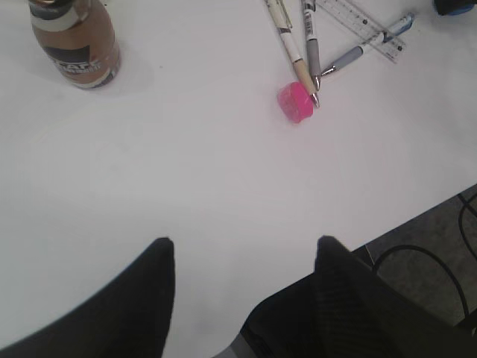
Prompt: Tell me how to nudge the arm so it's aiming right at the coffee bottle at <75, 41>. Use a full sentence.
Response: For the TCP to aim directly at the coffee bottle at <75, 41>, the required in-plane correction is 121 mm left and 62 mm up.

Prompt: Estimate how much forward motion is left before the fingertips draw even with the coffee bottle at <75, 41>. Use a full sentence.
Response: In the pointing direction, the distance still to close between the jaws and the coffee bottle at <75, 41> is 178 mm.

